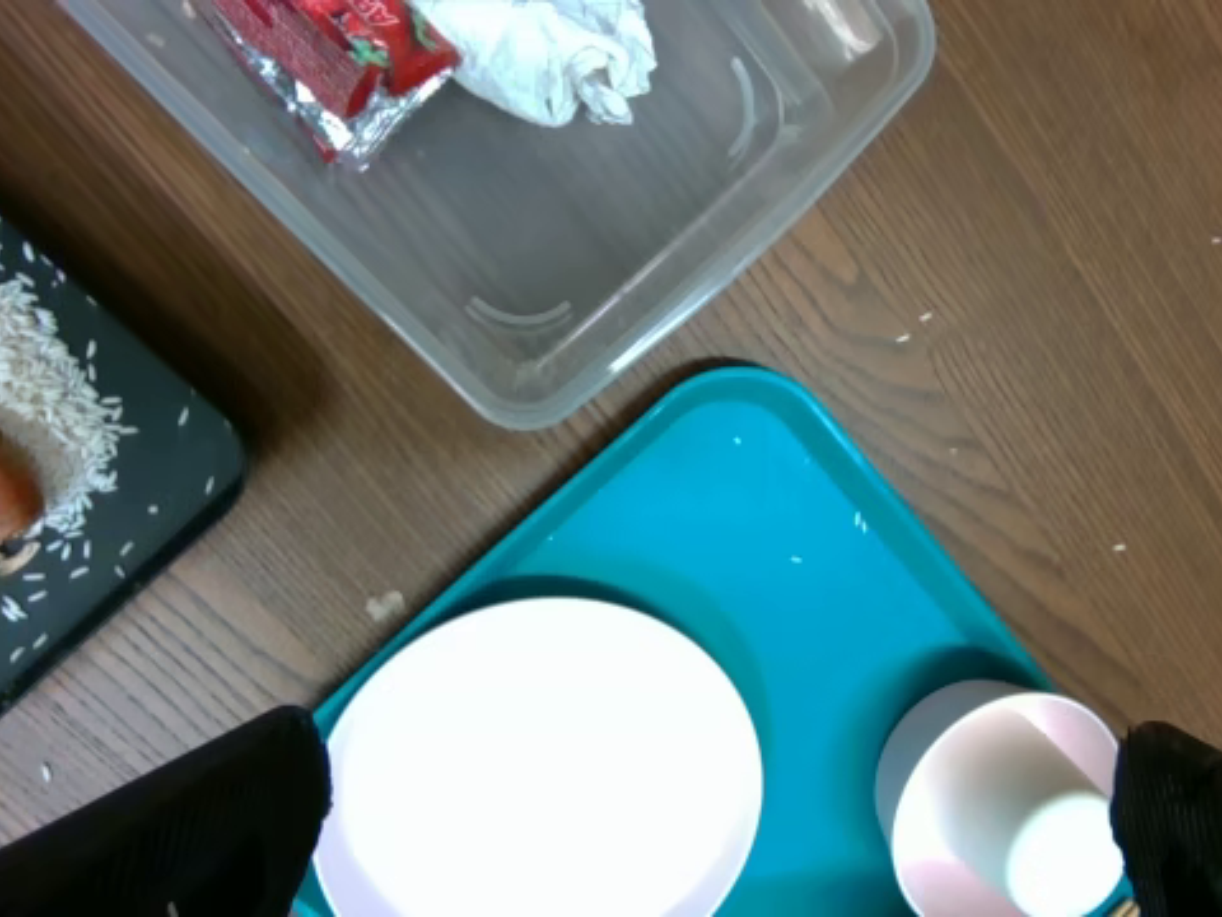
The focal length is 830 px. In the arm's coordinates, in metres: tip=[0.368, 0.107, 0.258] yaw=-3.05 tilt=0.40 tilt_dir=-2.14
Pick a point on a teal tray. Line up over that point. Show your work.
Teal tray: pixel (729, 523)
Spot straight below the gripper: (561, 455)
Gap right in the image ~ 0.072 m
Gap up in the image ~ -0.032 m
Image right, in the arm's axes = (cos(yaw), sin(yaw)) = (cos(-3.05), sin(-3.05)) = (-0.996, -0.091)
Image up, in the arm's axes = (-sin(yaw), cos(yaw)) = (0.091, -0.996)
Move = gap right * image right + gap up * image up = 0.072 * (-0.996, -0.091) + (-0.032) * (0.091, -0.996) = (-0.075, 0.025) m
New position = tip + move = (0.368, 0.107) + (-0.075, 0.025) = (0.293, 0.132) m
Distance to move = sqrt((-0.075)**2 + 0.025**2) = 0.079 m
Already lined up (within 0.02 m)? 0.079 >= 0.02, so no
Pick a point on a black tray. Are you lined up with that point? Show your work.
Black tray: pixel (179, 459)
Spot straight below the gripper: (561, 455)
Gap right in the image ~ -0.142 m
Gap up in the image ~ 0.003 m
Image right, in the arm's axes = (cos(yaw), sin(yaw)) = (cos(-3.05), sin(-3.05)) = (-0.996, -0.091)
Image up, in the arm's axes = (-sin(yaw), cos(yaw)) = (0.091, -0.996)
Move = gap right * image right + gap up * image up = -0.142 * (-0.996, -0.091) + 0.003 * (0.091, -0.996) = (0.142, 0.010) m
New position = tip + move = (0.368, 0.107) + (0.142, 0.010) = (0.510, 0.117) m
Distance to move = sqrt(0.142**2 + 0.010**2) = 0.142 m
Lined up (within 0.02 m)? 0.142 >= 0.02, so no
